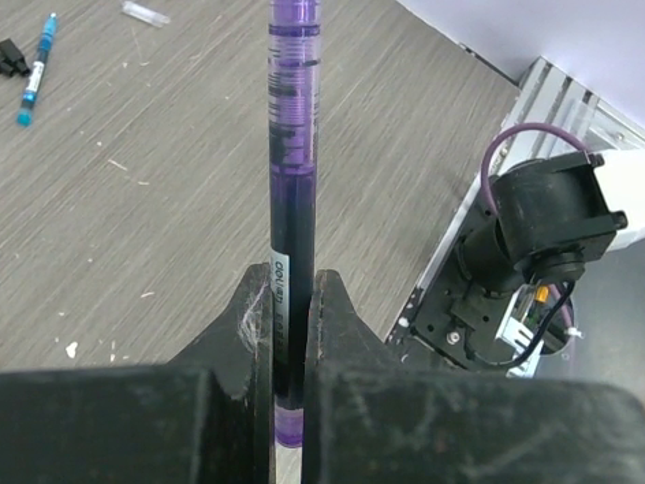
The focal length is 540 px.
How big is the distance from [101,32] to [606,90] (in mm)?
578

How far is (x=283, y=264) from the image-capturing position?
0.11 meters

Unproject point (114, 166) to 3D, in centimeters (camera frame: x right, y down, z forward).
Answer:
(-17.2, -6.3, 43.2)

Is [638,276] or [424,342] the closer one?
[424,342]

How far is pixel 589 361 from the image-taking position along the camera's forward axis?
512 mm

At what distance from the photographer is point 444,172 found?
1.787 feet

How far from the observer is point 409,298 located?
0.48 metres

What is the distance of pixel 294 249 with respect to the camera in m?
0.11

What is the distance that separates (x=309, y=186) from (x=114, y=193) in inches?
14.19

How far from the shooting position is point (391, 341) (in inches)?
17.92

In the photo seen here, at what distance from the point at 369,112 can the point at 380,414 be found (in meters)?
0.53

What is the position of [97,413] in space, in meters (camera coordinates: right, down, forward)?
(-0.016, 0.012, 0.038)

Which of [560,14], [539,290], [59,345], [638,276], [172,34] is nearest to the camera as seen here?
[59,345]

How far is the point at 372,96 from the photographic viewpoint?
0.55 m

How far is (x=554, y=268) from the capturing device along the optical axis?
382 millimetres

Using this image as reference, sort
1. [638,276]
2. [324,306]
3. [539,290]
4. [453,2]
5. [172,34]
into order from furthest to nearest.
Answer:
1. [453,2]
2. [638,276]
3. [539,290]
4. [172,34]
5. [324,306]

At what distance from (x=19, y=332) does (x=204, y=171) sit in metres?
0.19

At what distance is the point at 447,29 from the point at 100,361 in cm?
57.5

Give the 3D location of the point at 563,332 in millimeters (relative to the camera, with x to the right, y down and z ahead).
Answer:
(224, 84, 513)

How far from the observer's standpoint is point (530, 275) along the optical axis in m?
0.40

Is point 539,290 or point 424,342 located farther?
point 539,290

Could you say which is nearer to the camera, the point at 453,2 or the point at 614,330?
the point at 614,330

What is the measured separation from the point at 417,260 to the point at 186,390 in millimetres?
465
